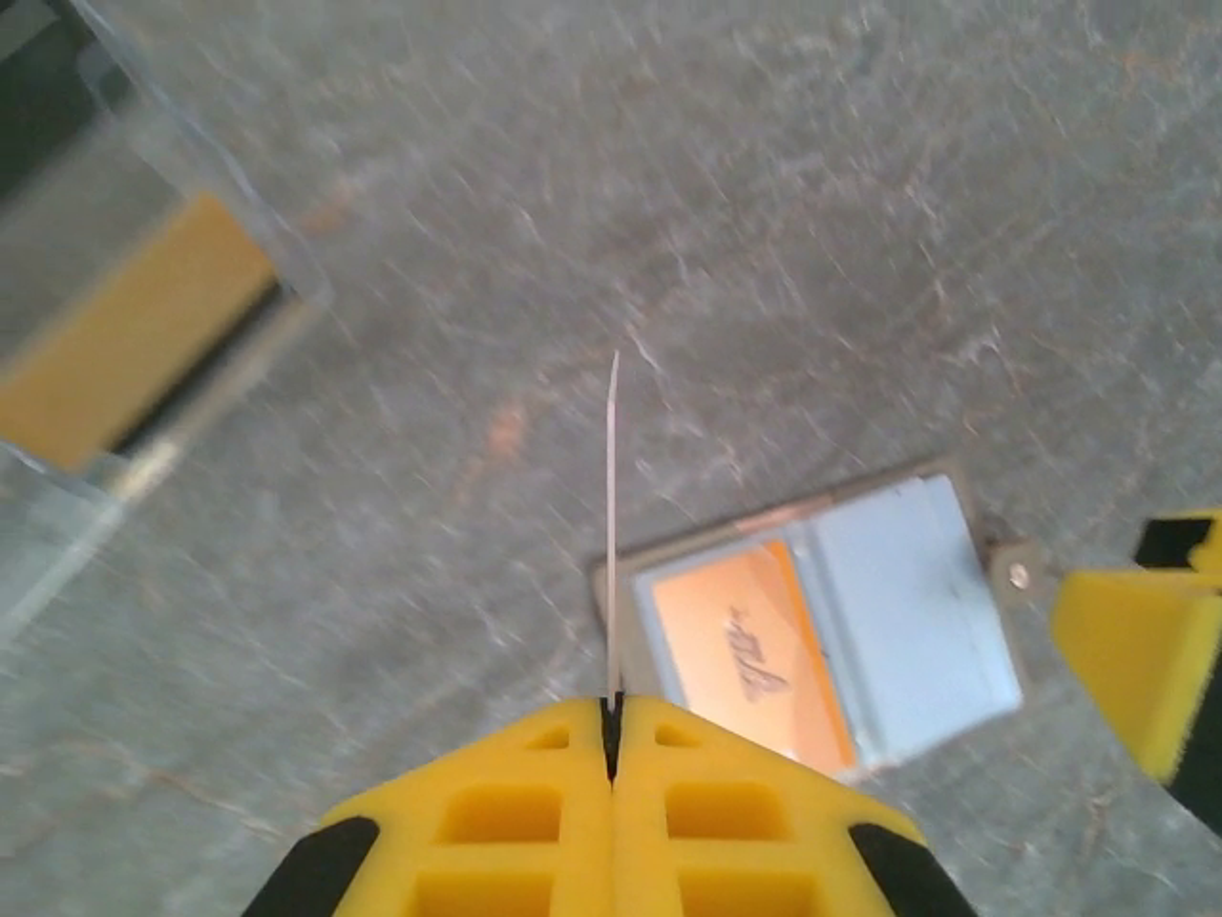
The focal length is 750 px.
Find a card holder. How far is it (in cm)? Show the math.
Position in the image: (917, 612)
Edges: (774, 525), (852, 774)
Span in pixels = sqrt((852 - 774)^2 + (774 - 525)^2) = 261 px
Real span ≈ 9.4 cm
Depth = focal length * real span / span in pixels = 750 * 9.4 / 261 = 27.0 cm
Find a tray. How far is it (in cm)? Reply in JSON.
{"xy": [134, 335], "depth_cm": 21.8}
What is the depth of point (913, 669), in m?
0.28
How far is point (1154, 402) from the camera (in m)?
0.34
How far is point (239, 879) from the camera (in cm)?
22.9
